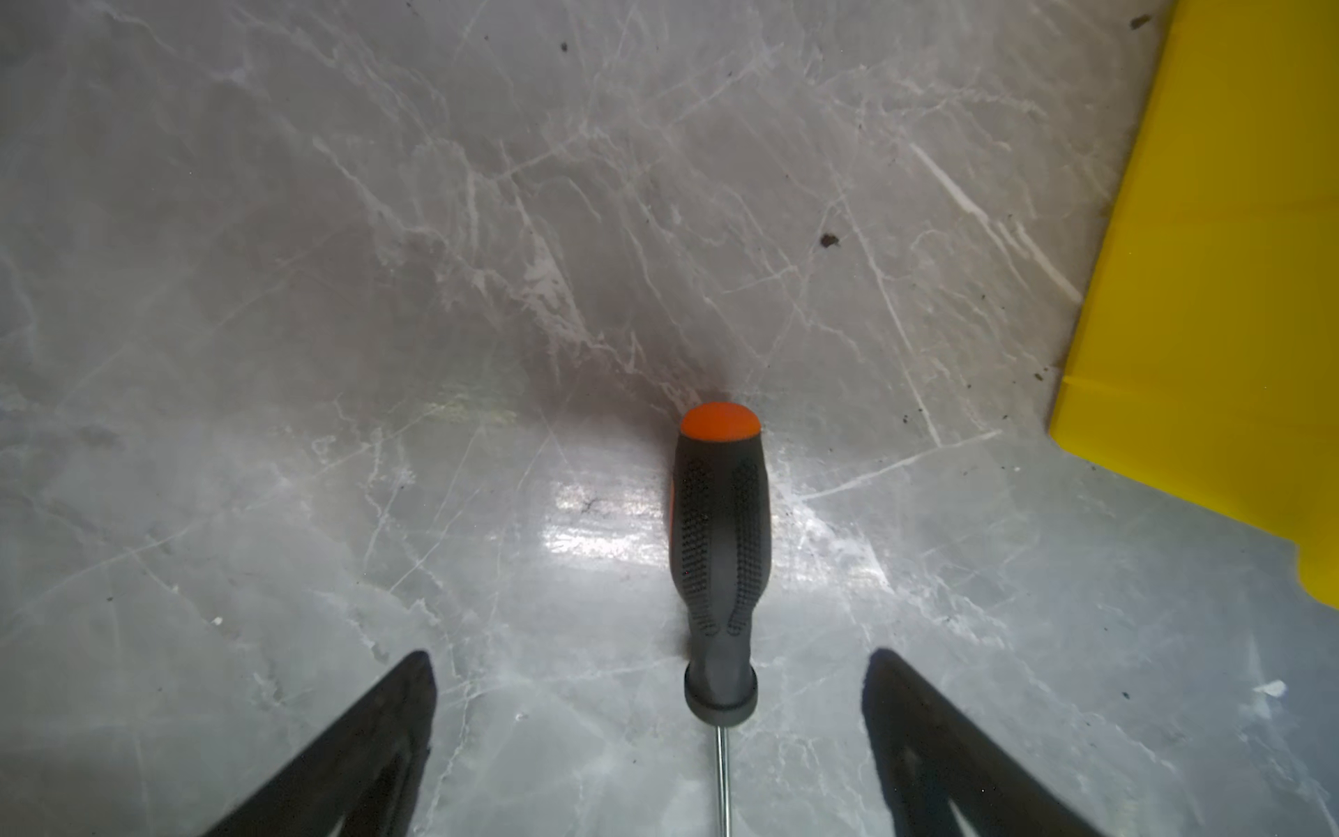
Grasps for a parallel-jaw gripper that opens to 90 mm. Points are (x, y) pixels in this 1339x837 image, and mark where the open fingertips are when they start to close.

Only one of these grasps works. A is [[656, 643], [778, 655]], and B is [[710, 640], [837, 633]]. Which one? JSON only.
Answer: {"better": "A", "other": "finger_hits_object"}

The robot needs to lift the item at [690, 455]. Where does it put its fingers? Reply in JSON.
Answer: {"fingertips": [[632, 556], [791, 550]]}

